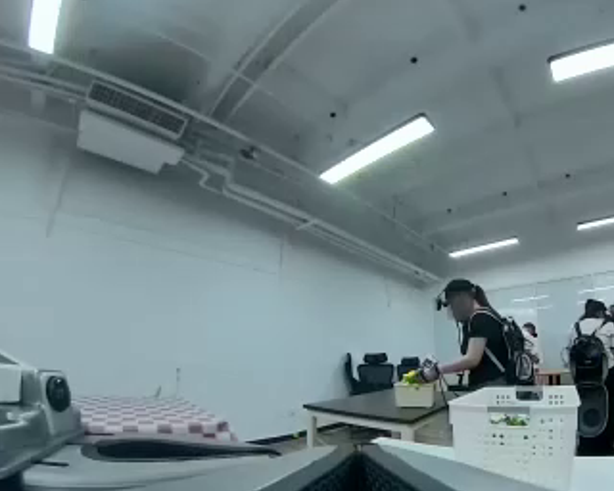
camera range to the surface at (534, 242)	15 feet
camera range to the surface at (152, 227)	10 feet
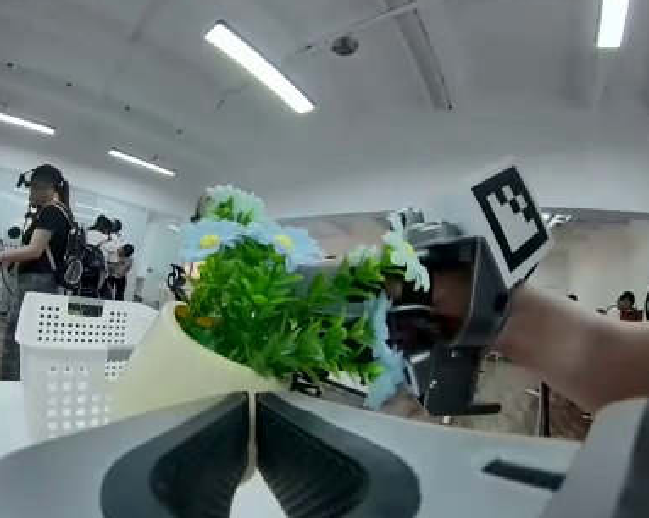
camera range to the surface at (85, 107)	9 feet
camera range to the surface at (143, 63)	8 feet
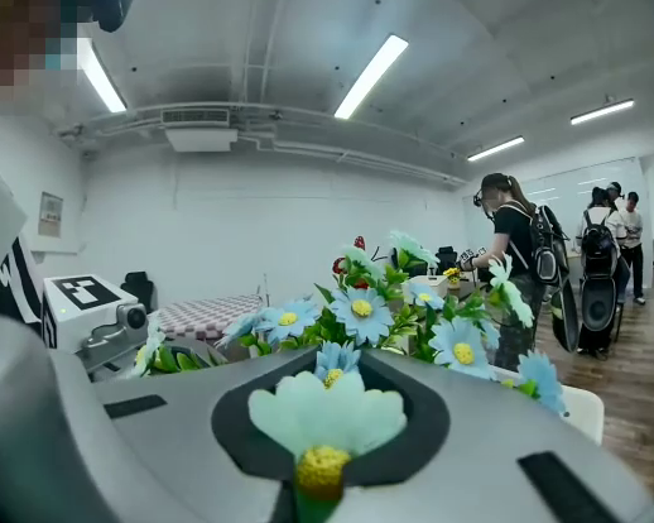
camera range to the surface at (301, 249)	10 feet
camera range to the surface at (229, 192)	9 feet
